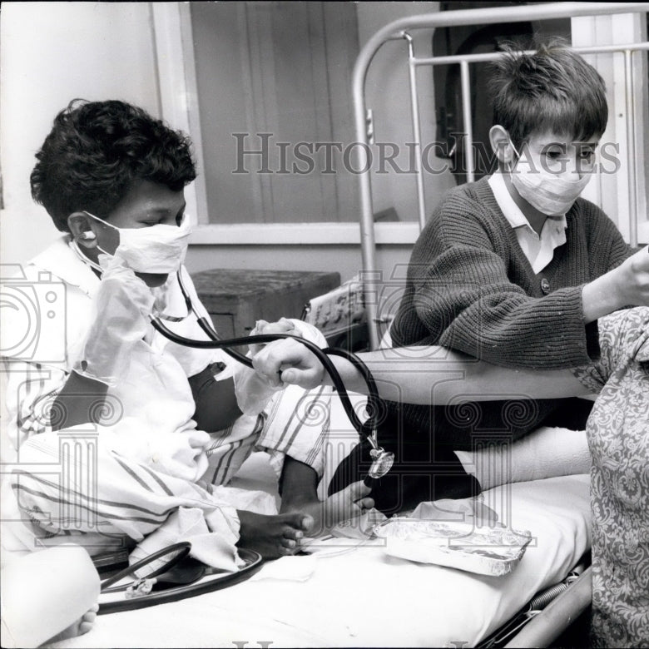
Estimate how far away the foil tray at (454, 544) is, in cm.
99.9
